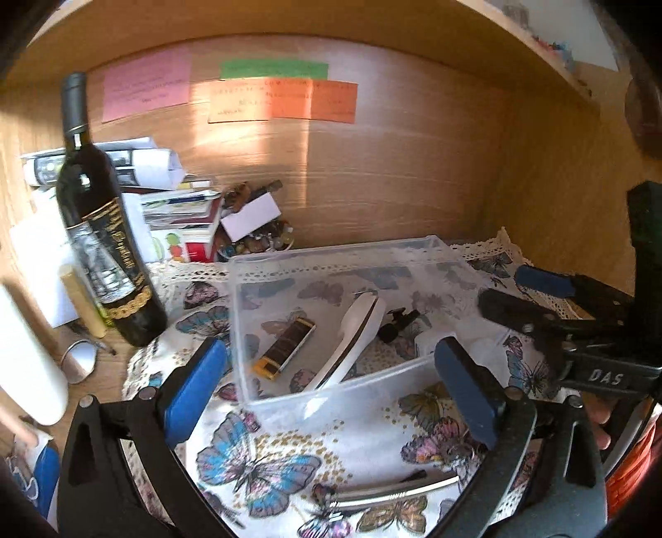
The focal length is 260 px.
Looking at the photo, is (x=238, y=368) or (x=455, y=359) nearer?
(x=455, y=359)

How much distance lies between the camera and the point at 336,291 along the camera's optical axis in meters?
0.32

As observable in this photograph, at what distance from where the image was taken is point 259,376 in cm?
21.1

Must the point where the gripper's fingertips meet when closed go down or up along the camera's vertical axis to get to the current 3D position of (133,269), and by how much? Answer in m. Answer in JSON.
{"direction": "up", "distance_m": 0.033}

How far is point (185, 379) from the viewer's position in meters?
0.07

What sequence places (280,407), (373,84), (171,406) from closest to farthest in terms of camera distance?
(171,406) < (280,407) < (373,84)

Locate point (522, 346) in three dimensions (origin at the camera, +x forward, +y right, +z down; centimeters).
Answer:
(25.4, 25.3, 10.5)

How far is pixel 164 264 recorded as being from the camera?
0.25 m

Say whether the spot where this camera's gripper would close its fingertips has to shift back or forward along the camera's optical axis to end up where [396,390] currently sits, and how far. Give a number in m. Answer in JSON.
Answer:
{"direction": "forward", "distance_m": 0.080}

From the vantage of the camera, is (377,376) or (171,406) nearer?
(171,406)

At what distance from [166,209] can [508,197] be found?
54.9 centimetres

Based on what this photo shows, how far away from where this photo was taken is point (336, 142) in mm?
340

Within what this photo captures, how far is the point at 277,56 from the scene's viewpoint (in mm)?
242

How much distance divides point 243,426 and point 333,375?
0.288 ft

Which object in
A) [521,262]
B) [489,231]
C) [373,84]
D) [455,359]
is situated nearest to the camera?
[455,359]

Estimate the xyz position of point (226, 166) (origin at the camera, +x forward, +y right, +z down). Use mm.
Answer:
(319, -149, -143)

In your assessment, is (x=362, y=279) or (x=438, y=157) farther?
(x=438, y=157)

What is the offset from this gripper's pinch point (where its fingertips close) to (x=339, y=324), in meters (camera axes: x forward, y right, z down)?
(0.146, 0.009, 0.028)

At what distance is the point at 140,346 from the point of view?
0.22 metres

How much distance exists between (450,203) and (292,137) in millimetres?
320

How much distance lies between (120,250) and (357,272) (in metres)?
0.29

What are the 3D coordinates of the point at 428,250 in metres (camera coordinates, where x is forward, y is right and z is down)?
(0.324, 0.130, -0.023)

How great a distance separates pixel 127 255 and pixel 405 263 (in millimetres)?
366

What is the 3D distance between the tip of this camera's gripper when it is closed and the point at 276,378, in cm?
11.7

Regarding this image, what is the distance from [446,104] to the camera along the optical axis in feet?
1.08

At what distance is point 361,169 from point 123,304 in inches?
14.37

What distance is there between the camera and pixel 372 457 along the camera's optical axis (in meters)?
0.16
